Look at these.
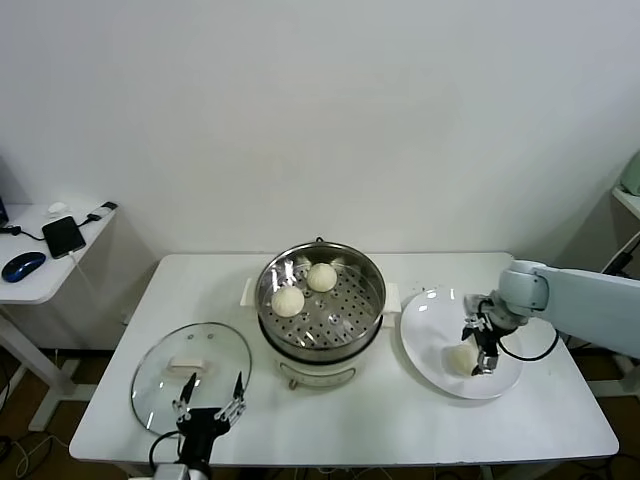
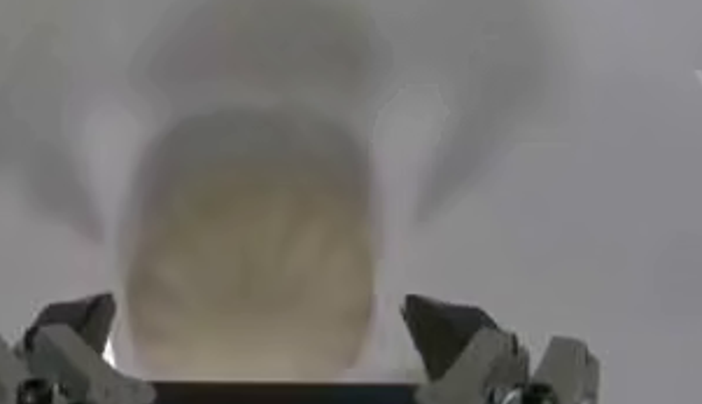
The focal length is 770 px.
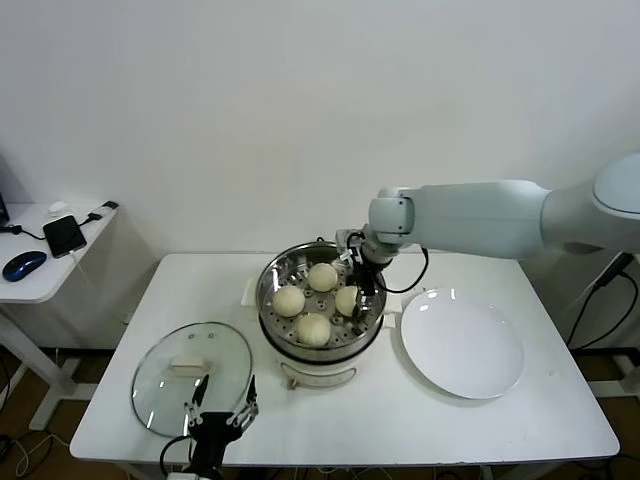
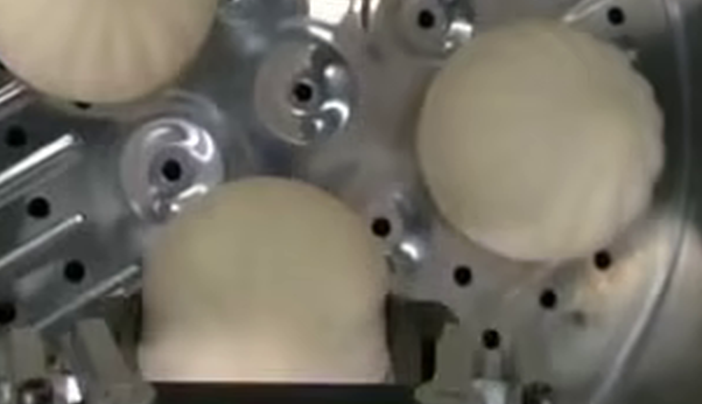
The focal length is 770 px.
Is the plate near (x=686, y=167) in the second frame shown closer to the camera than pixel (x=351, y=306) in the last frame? No.
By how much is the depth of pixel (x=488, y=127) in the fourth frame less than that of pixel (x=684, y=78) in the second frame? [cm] 4.0 cm.
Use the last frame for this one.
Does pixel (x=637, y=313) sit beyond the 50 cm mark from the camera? No.
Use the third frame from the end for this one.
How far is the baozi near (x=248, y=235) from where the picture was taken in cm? 25.1 cm.
